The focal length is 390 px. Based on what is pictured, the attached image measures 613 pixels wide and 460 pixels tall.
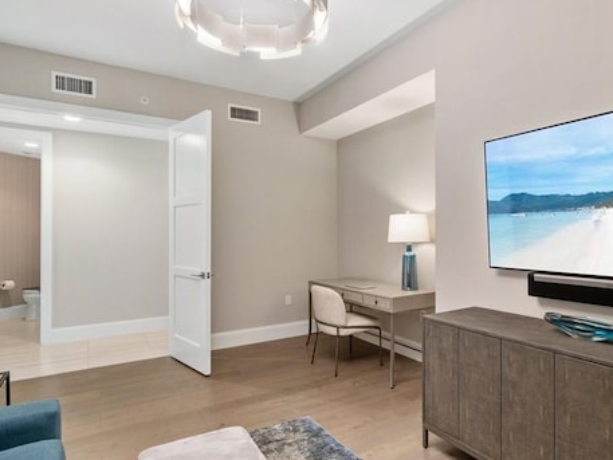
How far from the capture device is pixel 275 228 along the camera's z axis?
15.3 ft

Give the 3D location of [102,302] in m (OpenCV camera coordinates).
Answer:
(-2.52, 0.92, 5.07)

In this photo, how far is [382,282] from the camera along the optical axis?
411 centimetres

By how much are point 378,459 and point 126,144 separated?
15.7ft

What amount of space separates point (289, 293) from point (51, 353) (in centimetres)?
256

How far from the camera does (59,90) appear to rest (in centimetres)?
367

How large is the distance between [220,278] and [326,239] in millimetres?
1404

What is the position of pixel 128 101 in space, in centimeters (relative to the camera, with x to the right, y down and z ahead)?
(-167, -121, 393)

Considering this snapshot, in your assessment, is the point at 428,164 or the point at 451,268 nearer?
the point at 451,268

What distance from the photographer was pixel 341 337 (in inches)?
179

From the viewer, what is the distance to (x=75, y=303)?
4.92 meters

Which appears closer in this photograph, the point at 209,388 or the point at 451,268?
the point at 451,268

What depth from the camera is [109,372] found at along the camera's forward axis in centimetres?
371

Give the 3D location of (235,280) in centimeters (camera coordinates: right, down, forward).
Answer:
(-78, 58, 443)

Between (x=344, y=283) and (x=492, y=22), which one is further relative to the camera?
(x=344, y=283)

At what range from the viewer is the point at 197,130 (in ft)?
12.3

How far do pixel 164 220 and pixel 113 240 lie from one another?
2.16 feet

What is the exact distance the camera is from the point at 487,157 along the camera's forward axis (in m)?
2.36

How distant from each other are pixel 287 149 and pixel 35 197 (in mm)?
4126

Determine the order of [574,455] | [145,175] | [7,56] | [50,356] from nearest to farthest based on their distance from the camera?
[574,455], [7,56], [50,356], [145,175]

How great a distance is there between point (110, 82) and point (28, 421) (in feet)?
10.2

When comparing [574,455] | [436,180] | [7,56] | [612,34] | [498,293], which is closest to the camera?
[574,455]

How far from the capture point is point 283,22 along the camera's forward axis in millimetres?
2824
